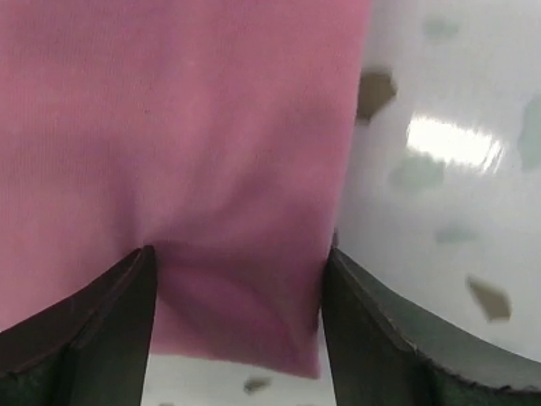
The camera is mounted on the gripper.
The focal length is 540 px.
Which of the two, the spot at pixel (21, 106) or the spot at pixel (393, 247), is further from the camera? My answer is the spot at pixel (393, 247).
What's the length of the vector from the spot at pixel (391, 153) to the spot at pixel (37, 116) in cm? About 8.9 cm, straight-line.
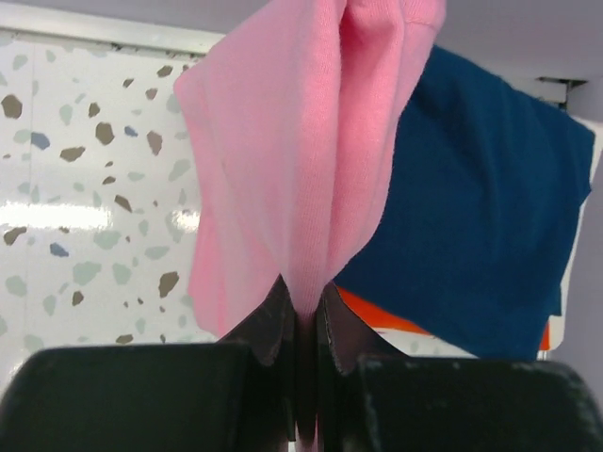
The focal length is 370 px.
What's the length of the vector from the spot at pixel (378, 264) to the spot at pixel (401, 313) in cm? About 4.3 cm, straight-line.
